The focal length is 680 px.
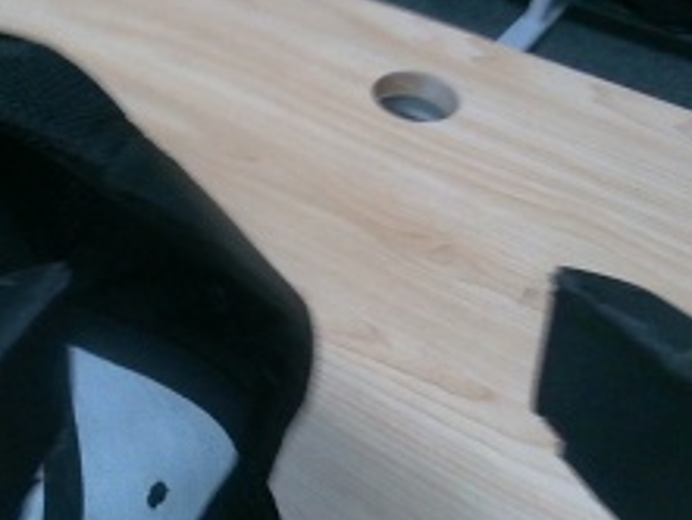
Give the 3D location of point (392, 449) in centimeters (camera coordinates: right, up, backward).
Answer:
(1.6, -6.9, -25.3)

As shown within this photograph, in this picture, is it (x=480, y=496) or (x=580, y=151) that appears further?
(x=580, y=151)

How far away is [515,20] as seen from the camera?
5.753 ft

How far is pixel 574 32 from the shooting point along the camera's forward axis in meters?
1.727

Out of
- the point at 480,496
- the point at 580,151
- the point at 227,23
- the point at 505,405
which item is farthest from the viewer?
the point at 227,23

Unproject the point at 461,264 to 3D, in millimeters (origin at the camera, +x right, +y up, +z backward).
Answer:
(51, -2, -321)

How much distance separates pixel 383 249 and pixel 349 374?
7.2 cm

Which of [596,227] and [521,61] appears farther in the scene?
[521,61]

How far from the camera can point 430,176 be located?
36.0 centimetres

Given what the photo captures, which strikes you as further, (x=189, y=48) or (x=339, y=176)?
(x=189, y=48)

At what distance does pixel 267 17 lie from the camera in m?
0.447

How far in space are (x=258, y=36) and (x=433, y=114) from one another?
0.124m

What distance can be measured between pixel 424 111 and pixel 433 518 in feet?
0.774

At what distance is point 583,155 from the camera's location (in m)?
0.388

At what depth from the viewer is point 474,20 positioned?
173.5 cm

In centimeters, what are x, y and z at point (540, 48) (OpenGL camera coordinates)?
(43.5, 48.4, -166.1)

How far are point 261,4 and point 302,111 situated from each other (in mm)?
119

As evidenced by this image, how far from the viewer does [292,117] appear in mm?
378

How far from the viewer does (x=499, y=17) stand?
1756 millimetres

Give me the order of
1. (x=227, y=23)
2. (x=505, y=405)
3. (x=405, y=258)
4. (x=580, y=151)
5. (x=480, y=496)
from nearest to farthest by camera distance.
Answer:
1. (x=480, y=496)
2. (x=505, y=405)
3. (x=405, y=258)
4. (x=580, y=151)
5. (x=227, y=23)

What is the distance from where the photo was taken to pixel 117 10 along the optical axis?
432 mm

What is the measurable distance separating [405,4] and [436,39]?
1.394m

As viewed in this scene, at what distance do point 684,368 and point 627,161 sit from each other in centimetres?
33.9
